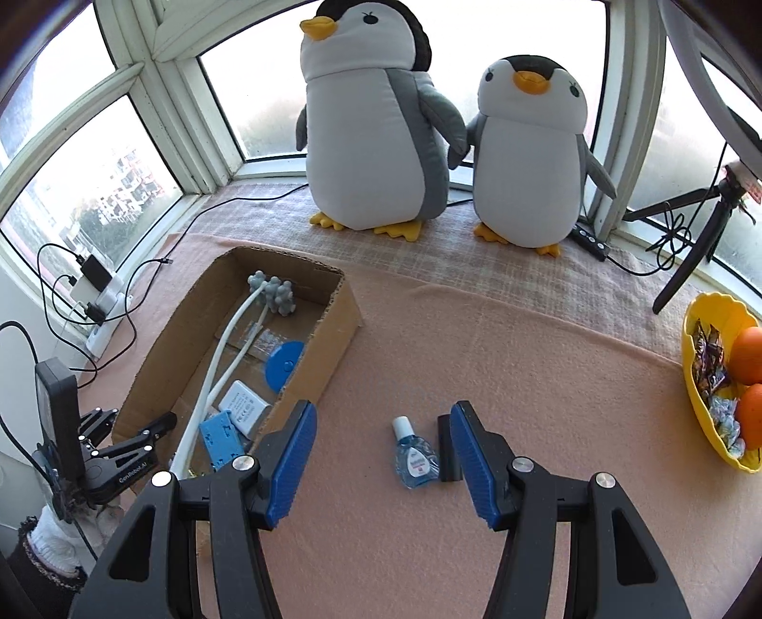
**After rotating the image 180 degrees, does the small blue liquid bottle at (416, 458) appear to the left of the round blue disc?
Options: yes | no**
yes

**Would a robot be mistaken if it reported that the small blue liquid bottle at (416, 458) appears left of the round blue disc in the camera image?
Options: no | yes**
yes

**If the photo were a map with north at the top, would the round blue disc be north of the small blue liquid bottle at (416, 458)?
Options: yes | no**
yes

